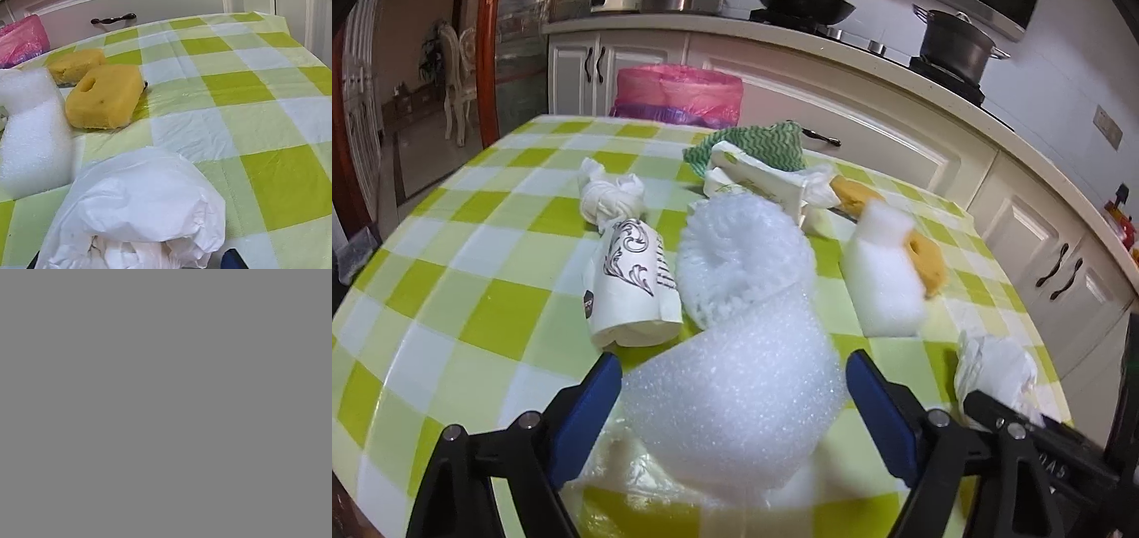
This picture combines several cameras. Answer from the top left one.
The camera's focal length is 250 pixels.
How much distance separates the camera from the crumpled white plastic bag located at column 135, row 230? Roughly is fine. 0.08 m
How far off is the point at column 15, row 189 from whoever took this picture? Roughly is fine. 0.16 m
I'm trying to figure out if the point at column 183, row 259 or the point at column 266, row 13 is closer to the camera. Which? The point at column 183, row 259
